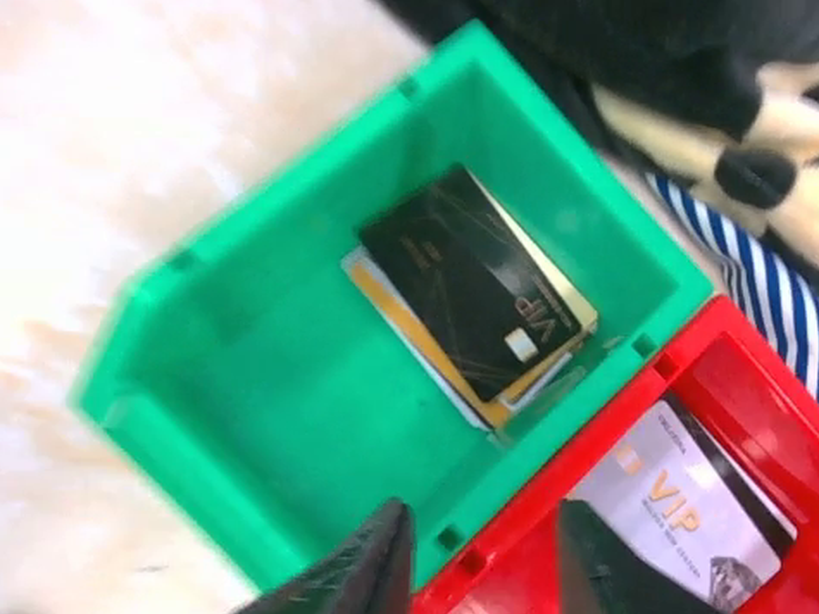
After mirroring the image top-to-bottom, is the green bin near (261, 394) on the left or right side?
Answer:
Left
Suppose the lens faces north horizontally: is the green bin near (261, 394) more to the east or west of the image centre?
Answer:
West
